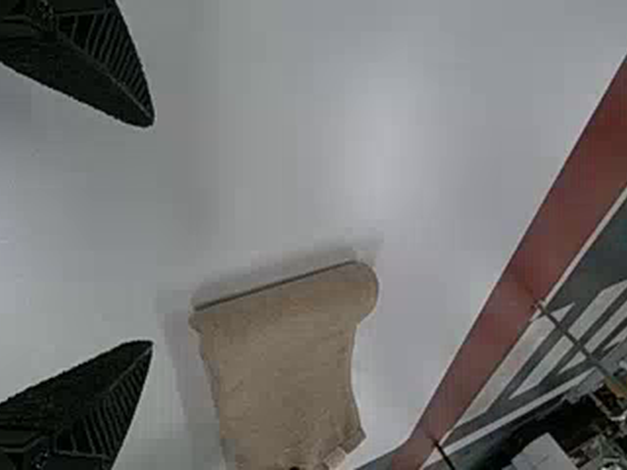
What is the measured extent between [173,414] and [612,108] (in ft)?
7.539

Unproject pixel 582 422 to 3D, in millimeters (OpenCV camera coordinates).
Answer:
(4934, 3430, 7612)

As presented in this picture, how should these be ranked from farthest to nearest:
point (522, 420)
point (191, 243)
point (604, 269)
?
1. point (522, 420)
2. point (604, 269)
3. point (191, 243)

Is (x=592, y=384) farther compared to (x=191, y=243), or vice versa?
(x=592, y=384)

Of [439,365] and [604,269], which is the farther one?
[604,269]

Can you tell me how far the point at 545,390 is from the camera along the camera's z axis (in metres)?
6.076

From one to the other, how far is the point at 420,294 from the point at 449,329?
5.83 inches

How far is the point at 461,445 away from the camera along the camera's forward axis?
6047 millimetres

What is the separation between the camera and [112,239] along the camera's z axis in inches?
11.49

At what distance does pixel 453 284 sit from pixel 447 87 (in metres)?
0.302

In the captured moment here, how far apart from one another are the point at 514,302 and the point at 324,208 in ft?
10.435

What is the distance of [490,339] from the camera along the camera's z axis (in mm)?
3465

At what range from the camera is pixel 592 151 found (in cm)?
213.5

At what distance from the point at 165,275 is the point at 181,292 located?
2.6 cm

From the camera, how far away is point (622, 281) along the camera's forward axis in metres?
4.064

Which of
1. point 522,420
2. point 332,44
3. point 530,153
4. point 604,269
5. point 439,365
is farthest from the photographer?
point 522,420

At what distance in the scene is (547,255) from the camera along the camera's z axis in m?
2.815

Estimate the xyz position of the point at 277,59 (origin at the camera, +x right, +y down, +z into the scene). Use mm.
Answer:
(-22, -106, 256)

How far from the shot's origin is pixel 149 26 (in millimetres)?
216

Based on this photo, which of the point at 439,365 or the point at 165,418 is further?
the point at 439,365

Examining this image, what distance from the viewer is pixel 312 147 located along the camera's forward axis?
12.23 inches

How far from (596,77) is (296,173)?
0.990ft

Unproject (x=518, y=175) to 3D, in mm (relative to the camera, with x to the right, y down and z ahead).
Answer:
(217, -63, 443)
